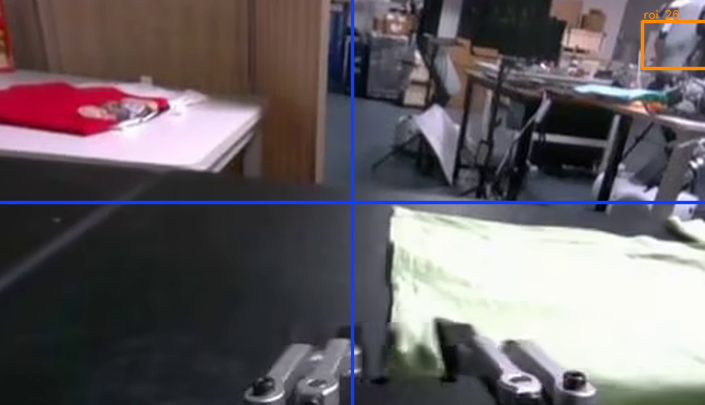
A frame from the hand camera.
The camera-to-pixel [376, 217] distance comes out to 0.5 m.
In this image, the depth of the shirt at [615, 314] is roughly 0.3 m.
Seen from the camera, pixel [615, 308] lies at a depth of 0.3 m.
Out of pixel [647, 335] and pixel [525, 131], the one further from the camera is pixel [525, 131].
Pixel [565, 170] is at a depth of 3.8 m.
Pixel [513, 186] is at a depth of 2.3 m.
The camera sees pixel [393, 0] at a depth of 6.9 m.
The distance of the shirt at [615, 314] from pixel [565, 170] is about 3.8 m.
